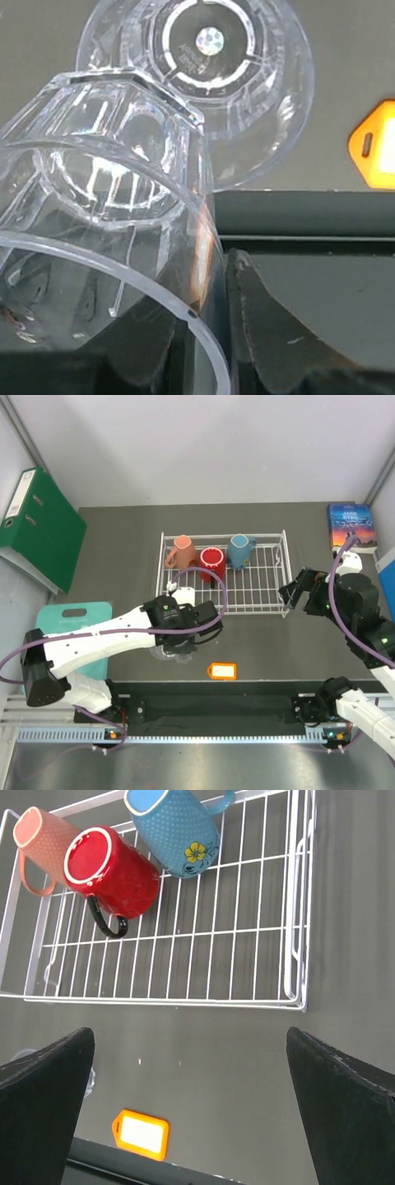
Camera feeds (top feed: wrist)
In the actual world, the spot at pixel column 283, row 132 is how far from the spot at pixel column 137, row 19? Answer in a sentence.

That's roughly 9.5 centimeters.

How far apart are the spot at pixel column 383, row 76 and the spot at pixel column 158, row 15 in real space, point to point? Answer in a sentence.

I'd say 11.7 centimeters.

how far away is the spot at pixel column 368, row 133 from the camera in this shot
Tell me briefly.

27.5 centimeters, roughly.

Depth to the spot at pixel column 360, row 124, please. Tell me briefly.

Somewhere near 27.5 centimeters.

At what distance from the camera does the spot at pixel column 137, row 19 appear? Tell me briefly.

Roughly 25.9 centimeters from the viewpoint.

